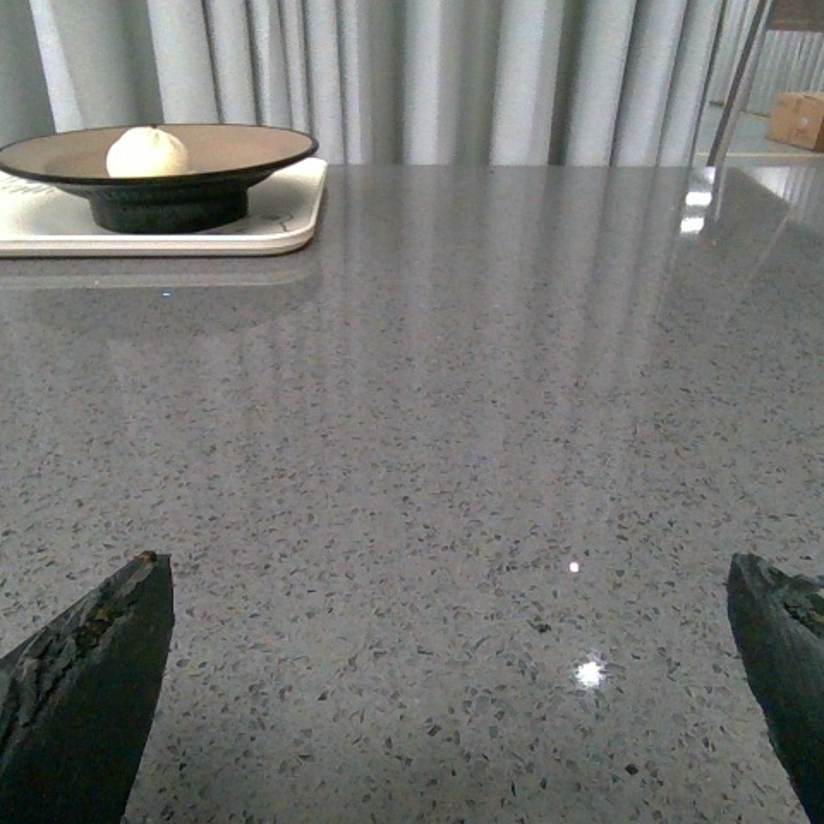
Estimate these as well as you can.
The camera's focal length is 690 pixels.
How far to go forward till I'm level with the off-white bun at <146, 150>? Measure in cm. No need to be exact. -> Estimated 41 cm.
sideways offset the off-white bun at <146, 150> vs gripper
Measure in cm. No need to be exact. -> 17 cm to the left or so.
